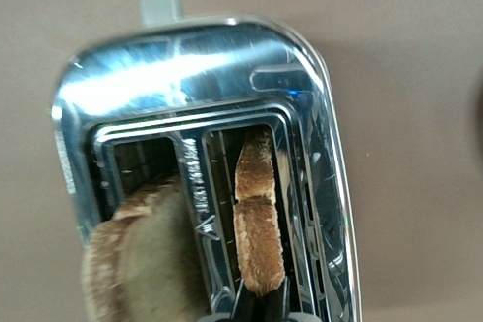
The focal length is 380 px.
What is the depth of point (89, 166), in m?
0.21
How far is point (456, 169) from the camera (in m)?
0.37
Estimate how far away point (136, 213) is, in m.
0.20
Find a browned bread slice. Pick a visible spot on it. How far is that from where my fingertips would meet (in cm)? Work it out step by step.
Where the fingertips would meet: at (265, 298), depth ~ 16.4 cm
Browned bread slice: at (260, 220), depth ~ 15.4 cm
Forward = object depth - fingertip depth = 15.4 - 16.4 = -1.0 cm
Right of the fingertips ~ -0.2 cm
Down from the fingertips ~ -3.5 cm
Total distance = sqrt(forward**2 + right**2 + down**2) = sqrt((-1.0)**2 + (-0.2)**2 + (-3.5)**2) = 3.6 cm
